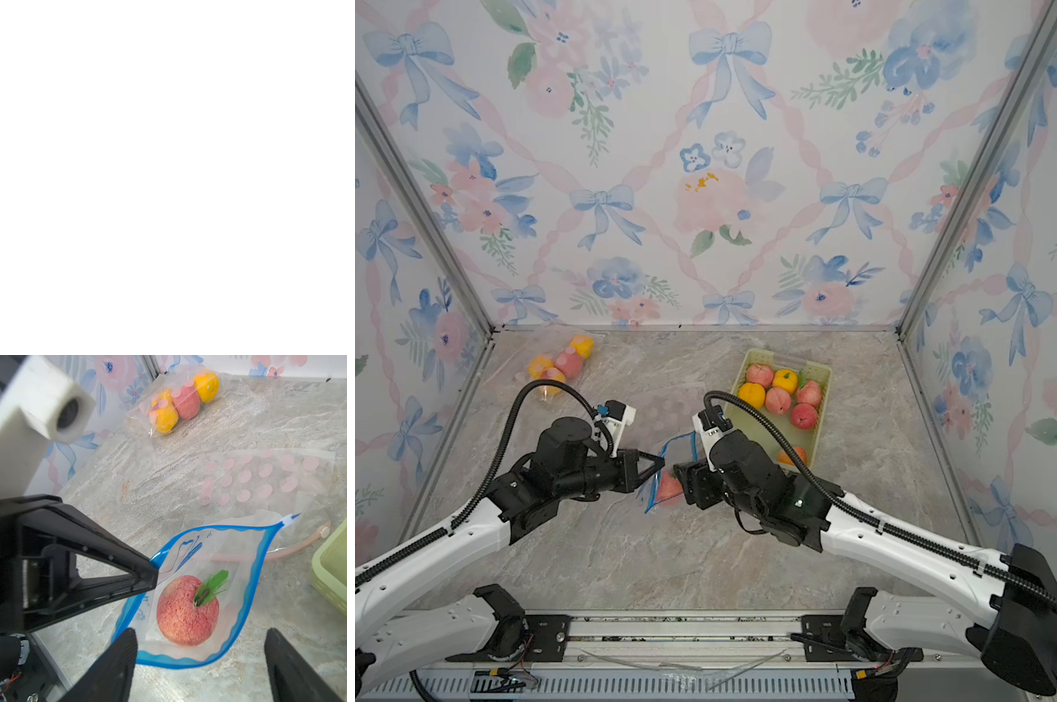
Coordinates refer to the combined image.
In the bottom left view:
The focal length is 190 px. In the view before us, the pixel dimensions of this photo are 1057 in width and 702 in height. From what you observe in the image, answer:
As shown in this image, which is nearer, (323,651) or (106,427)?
(323,651)

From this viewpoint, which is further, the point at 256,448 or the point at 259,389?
the point at 259,389

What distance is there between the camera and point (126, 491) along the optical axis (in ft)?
1.56

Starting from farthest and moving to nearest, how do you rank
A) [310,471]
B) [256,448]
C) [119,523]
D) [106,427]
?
[106,427] > [119,523] > [256,448] > [310,471]

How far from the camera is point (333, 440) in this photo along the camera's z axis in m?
0.32

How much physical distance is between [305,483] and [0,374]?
0.37m

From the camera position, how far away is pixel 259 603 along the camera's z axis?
10.39 inches

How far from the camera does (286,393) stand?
0.42 m

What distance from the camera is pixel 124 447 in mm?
558

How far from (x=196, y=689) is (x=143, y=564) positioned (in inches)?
8.51

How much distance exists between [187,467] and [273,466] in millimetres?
179

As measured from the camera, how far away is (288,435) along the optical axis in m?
0.36

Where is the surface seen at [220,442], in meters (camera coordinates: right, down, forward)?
(0.107, -0.182, 0.428)

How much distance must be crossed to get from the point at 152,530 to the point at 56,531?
0.915ft

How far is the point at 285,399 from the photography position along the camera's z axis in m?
0.41

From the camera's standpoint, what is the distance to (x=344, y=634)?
0.689ft

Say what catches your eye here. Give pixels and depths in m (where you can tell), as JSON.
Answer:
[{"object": "empty pink-dotted bag", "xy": [261, 475], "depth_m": 0.338}, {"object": "clear zip-top bag", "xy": [237, 547]}]

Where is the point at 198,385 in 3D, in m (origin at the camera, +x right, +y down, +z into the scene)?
(0.062, -0.319, 0.461)
